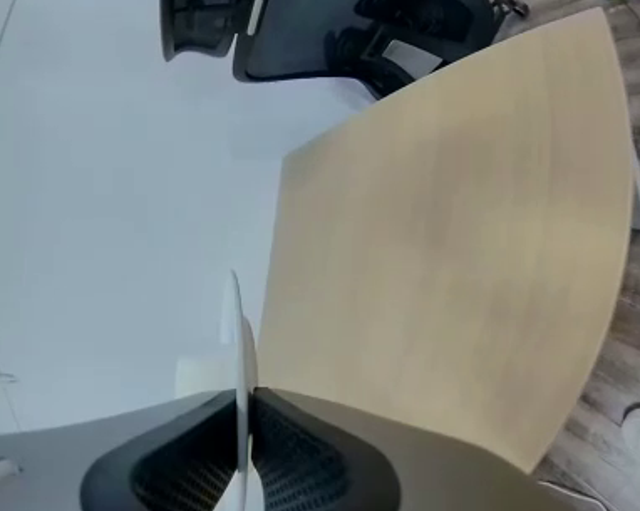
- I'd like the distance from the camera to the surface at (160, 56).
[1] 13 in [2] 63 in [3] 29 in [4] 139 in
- [3]
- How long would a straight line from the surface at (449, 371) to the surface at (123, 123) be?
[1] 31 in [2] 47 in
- [2]
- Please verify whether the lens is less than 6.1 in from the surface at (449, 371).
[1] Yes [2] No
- [2]
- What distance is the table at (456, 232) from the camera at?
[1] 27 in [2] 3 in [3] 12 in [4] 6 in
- [3]
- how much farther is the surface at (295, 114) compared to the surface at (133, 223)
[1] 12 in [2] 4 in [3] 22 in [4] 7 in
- [4]
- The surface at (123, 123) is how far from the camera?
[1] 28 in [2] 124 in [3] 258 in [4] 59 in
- [1]
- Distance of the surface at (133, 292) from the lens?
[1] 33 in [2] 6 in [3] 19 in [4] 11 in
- [1]
